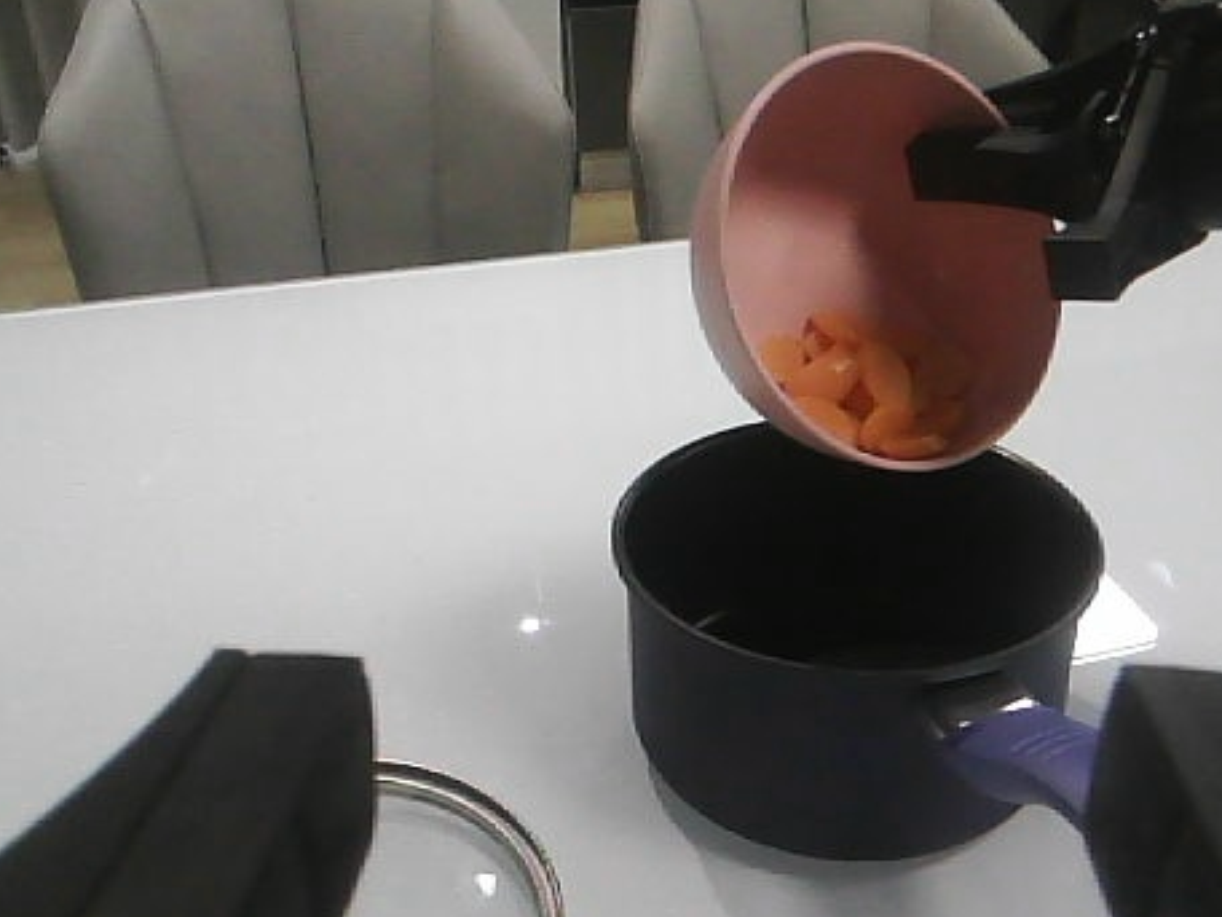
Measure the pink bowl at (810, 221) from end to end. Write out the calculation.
Actual size ≈ 13.3 cm
Opposite edges: (780, 73), (963, 459)
Size in pixels = √((963 - 780)² + (459 - 73)²) = 427 px
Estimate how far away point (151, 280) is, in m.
1.226
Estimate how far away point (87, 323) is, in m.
0.831
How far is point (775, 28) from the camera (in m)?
1.400
